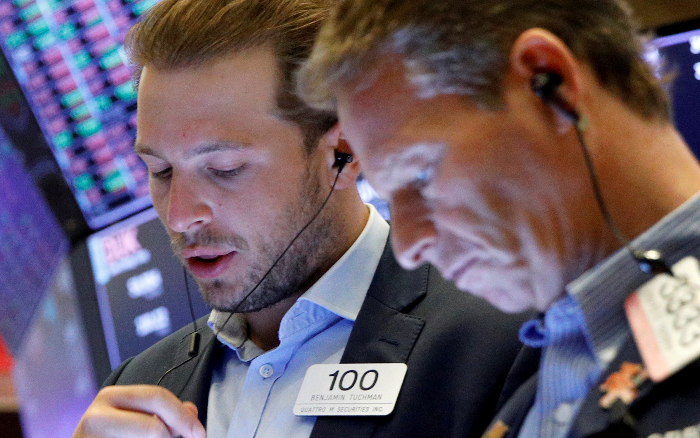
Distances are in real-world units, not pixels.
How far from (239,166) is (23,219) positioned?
234 centimetres

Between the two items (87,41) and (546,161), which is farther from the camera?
(87,41)

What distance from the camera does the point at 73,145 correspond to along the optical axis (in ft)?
12.9

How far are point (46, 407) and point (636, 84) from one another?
3264 mm

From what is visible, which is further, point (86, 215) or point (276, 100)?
point (86, 215)

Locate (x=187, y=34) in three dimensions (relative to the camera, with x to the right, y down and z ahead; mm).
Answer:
(-194, -220, 2013)

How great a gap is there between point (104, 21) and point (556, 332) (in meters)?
2.46

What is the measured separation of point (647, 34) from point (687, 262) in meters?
0.31

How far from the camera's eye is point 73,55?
3.85 meters

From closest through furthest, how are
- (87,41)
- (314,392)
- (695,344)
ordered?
(695,344), (314,392), (87,41)

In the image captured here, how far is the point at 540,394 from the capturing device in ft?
4.88

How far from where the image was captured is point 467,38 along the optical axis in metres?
1.38

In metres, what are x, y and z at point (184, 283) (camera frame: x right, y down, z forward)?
(-0.35, 0.14, 3.58)

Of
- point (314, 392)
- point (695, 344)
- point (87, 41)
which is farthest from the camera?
point (87, 41)

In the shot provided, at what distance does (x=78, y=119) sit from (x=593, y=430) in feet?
8.95

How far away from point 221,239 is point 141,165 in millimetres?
1877

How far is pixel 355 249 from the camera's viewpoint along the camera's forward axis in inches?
78.4

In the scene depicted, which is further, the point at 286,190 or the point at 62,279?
the point at 62,279

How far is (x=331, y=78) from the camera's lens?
1.47 metres

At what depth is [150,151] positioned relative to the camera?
6.61 ft

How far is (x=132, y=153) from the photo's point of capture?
12.6 feet

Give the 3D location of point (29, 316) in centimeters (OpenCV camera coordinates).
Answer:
(-86, 26, 450)

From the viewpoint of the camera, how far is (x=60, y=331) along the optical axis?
422 cm
